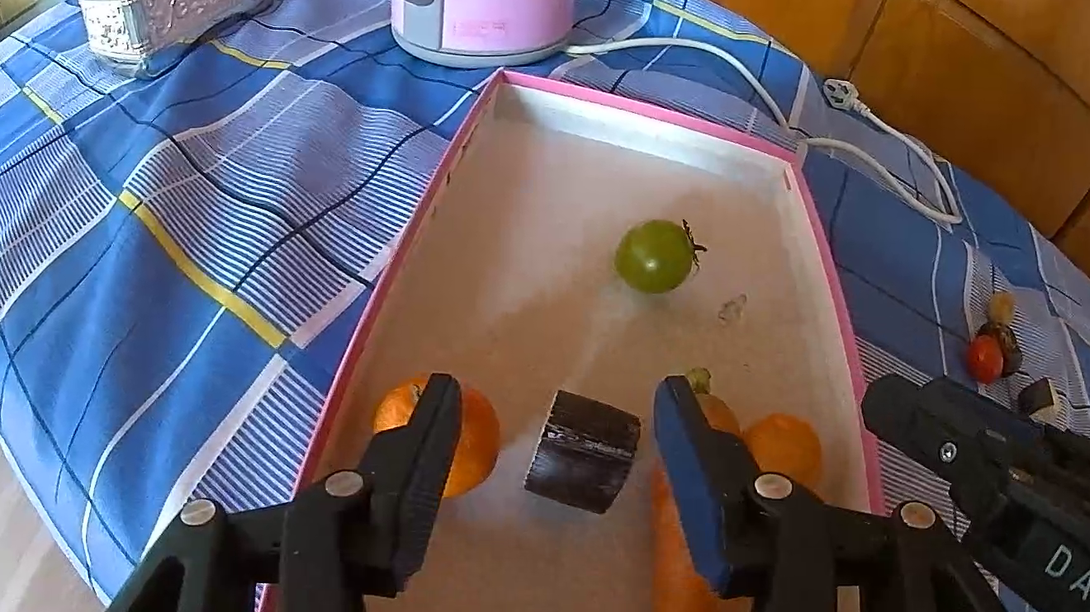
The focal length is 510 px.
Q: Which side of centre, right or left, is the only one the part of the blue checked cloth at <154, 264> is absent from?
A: right
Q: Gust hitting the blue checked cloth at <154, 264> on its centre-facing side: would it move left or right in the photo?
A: left
